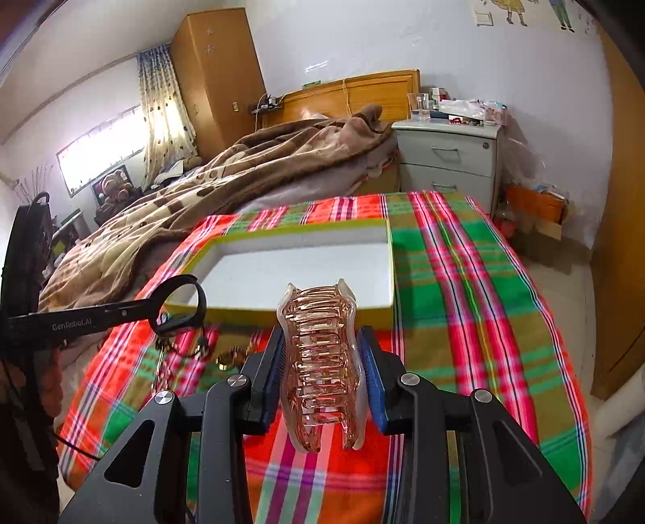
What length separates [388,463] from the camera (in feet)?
0.407

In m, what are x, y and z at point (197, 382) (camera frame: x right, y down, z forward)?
(-0.121, 0.110, 0.205)

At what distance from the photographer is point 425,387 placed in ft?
0.223

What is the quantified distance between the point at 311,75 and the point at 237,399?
78.52 inches

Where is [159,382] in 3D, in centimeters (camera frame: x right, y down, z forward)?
(-17.4, 12.1, 20.7)

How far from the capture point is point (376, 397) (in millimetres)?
71

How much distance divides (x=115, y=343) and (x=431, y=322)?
413 mm

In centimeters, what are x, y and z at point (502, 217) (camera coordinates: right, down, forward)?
(76.0, -22.5, 81.8)

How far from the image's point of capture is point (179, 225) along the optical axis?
1.943ft

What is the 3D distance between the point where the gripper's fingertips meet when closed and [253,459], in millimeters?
116

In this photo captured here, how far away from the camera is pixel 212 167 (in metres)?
1.236

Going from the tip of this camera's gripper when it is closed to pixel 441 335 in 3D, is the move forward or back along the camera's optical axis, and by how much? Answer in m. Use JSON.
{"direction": "forward", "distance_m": 0.067}

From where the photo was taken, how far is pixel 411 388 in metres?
0.068

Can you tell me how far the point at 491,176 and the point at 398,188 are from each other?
391 millimetres

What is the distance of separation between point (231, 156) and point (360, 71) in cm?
96.9

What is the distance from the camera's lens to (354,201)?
1.426ft

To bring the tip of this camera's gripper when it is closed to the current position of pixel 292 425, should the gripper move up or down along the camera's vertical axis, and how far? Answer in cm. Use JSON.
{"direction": "down", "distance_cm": 2.4}

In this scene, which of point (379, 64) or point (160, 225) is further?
point (379, 64)

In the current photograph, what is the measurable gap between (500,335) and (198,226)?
0.585 m

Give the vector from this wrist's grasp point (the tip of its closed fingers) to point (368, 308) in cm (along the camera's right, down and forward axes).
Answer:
(3.8, -0.6, 7.0)

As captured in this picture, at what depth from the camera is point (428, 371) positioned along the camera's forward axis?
17.4 centimetres

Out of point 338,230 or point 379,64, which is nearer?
point 338,230

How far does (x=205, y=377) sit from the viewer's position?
0.684 feet

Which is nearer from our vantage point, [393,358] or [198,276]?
[393,358]

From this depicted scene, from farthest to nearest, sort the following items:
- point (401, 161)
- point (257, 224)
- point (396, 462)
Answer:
point (401, 161) > point (257, 224) > point (396, 462)

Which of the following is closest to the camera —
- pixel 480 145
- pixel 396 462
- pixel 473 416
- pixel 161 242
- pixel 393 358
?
pixel 473 416

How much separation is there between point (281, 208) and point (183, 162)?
224.9cm
